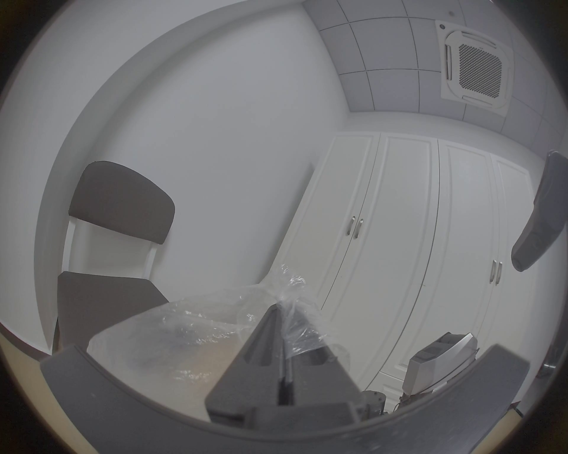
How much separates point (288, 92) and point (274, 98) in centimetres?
17.5

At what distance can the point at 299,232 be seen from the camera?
0.940 metres

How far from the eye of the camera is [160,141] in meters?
0.482

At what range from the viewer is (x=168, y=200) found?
51.1cm

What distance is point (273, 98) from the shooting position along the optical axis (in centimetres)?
83.2

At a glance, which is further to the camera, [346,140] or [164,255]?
[346,140]

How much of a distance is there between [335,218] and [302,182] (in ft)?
1.995

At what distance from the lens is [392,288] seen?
576 millimetres

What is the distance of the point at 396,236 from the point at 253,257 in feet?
3.038

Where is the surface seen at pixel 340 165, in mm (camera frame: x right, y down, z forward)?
(373, -416, 941)

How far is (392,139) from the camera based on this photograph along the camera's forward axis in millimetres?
784

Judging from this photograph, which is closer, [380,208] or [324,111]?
[380,208]

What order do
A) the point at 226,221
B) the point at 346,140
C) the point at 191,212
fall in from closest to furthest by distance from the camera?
the point at 191,212 < the point at 226,221 < the point at 346,140

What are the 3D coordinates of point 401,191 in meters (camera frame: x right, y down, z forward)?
(0.620, -0.192, 0.685)

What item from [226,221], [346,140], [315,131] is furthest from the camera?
[315,131]

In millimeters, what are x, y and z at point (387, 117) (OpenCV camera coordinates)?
(1258, -1348, 1393)

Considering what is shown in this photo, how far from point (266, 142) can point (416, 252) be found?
3.426ft

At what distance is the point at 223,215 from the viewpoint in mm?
837

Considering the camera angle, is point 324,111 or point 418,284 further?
point 324,111

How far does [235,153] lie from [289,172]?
48.9cm

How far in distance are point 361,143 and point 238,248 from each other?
1.100 metres

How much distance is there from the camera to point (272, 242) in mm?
1243

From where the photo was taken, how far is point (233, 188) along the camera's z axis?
840mm
